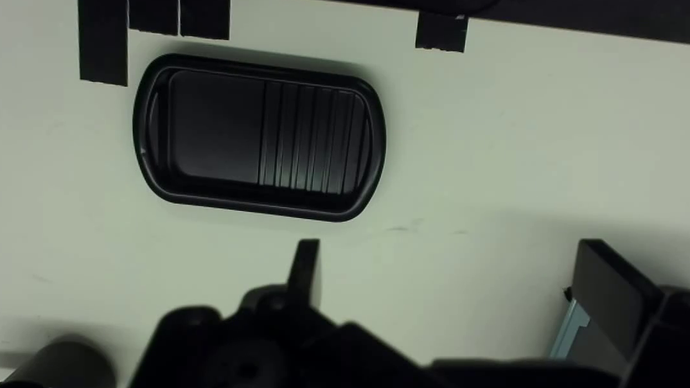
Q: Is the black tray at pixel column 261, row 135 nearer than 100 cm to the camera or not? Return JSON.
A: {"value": true}
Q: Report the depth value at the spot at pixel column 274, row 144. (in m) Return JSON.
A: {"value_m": 0.509}
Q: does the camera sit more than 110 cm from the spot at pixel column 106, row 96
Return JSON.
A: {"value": false}
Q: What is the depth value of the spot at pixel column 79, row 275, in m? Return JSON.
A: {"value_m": 0.567}
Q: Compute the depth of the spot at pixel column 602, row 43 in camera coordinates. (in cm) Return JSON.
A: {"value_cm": 47.1}
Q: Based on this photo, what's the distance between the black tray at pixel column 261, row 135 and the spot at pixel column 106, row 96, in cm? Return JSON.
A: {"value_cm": 16.7}
